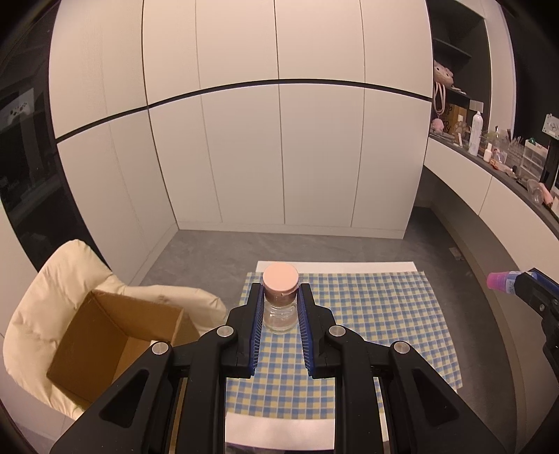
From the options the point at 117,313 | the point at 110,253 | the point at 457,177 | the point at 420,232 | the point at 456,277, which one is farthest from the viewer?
the point at 420,232

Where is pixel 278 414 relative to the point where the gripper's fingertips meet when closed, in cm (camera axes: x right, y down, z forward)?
(0.1, 33.0, 20.1)

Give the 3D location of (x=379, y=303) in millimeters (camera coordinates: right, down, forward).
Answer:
(286, 188, 541)

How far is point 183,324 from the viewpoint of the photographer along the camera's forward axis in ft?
1.114

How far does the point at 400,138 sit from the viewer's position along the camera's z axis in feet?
3.376

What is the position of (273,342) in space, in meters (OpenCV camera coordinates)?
(-0.011, 0.253, 0.476)

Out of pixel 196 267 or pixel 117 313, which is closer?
pixel 117 313

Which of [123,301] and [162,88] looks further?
[162,88]

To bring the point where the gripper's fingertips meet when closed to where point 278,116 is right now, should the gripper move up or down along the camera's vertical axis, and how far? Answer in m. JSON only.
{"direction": "up", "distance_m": 0.713}

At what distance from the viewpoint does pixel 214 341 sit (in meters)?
0.073

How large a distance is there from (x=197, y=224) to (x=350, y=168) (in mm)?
1206

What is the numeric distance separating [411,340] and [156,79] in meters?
1.800

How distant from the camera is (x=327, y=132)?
1.098 m

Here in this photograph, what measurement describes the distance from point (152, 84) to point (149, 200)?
0.821m

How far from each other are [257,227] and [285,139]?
67.9 centimetres

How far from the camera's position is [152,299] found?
505 mm

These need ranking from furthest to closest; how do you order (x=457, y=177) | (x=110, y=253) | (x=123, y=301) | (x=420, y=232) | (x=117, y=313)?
(x=420, y=232) → (x=110, y=253) → (x=457, y=177) → (x=117, y=313) → (x=123, y=301)

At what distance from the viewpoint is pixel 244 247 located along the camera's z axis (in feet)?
4.859

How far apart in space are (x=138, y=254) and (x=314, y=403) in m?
1.345

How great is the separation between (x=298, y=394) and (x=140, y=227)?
1.346m

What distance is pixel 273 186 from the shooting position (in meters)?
1.358

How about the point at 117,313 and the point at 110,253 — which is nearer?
the point at 117,313

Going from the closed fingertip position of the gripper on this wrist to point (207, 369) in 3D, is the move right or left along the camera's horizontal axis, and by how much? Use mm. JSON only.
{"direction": "left", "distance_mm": 23}

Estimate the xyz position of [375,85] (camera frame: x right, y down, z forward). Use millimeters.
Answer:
(537, -836, 881)

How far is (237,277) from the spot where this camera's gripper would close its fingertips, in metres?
1.182

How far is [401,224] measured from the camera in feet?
4.561

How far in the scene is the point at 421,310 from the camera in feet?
1.629
